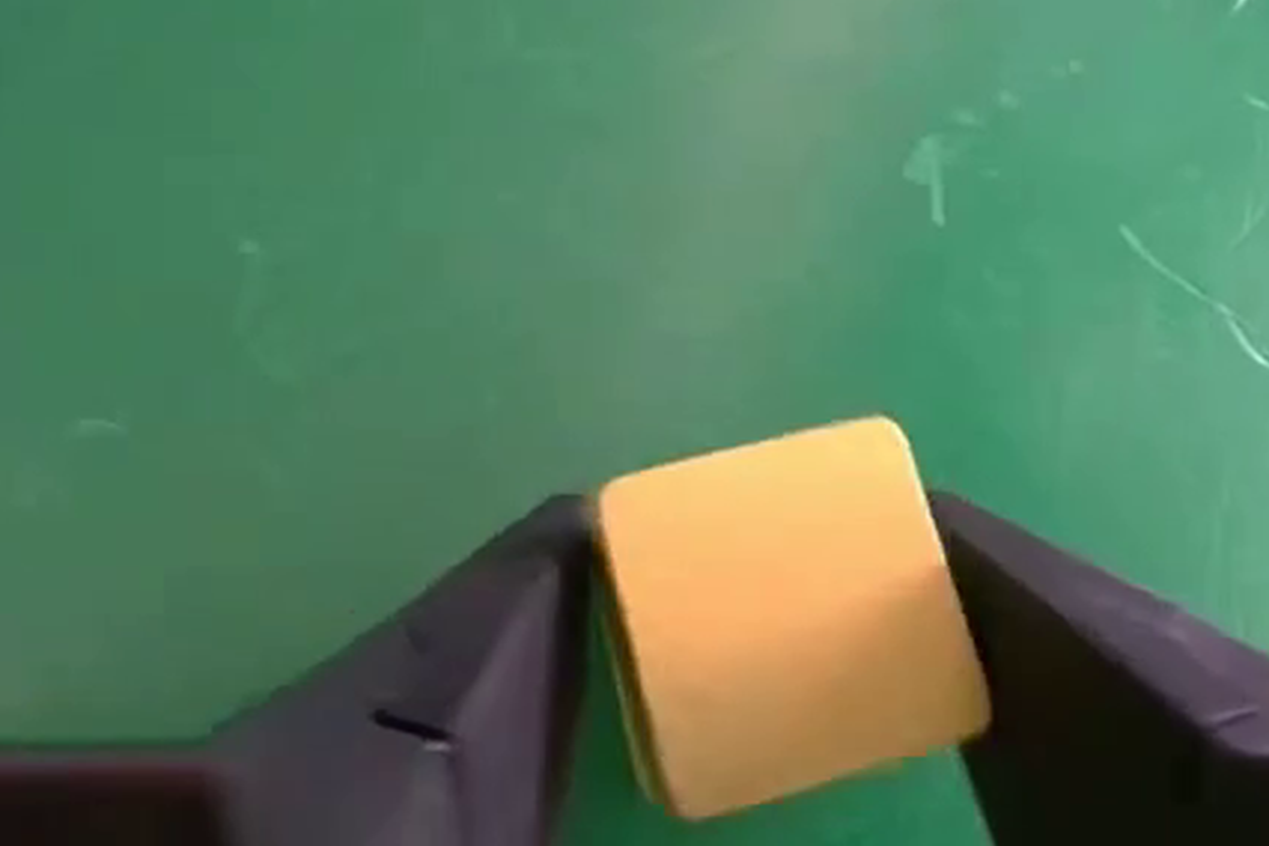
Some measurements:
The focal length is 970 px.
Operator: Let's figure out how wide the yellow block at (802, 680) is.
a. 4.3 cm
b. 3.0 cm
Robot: b
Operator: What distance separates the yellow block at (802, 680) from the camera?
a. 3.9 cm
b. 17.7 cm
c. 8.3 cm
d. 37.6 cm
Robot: c
